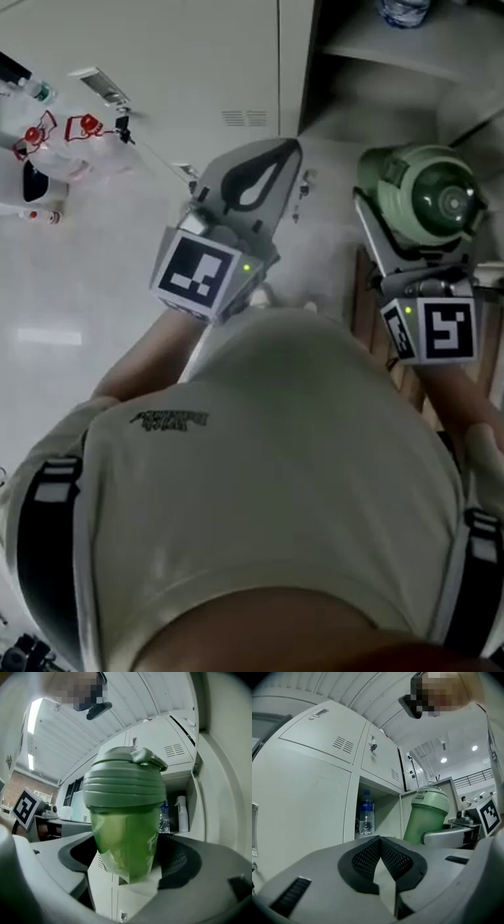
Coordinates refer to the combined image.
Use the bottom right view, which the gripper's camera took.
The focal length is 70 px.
**Question:** Could you tell me how far apart point [442, 833] and point [339, 791] really are? Spell it out.
**Answer:** twenty-four centimetres

**Question:** Can you tell how far the green shaker bottle at [425, 814] is from the camera? Spell it out.
**Answer:** thirteen centimetres

**Question:** please estimate depth for point [405, 862]
Spell it out.
**Answer:** five centimetres

**Question:** Point [442, 833] is how far from the camera? Spell it out.
**Answer:** nine centimetres

**Question:** What's the extra depth of point [441, 764] beyond point [339, 791]? Spell it out.
**Answer:** three hundred eighty-four centimetres

**Question:** farther from camera: point [393, 772] or point [350, 761]?
**Answer:** point [393, 772]

**Question:** At what distance from the camera does point [343, 837] appear? Spell it out.
**Answer:** sixteen centimetres

**Question:** How far is point [350, 761] from the green shaker bottle at [425, 814]? Spell it out.
**Answer:** twenty-six centimetres

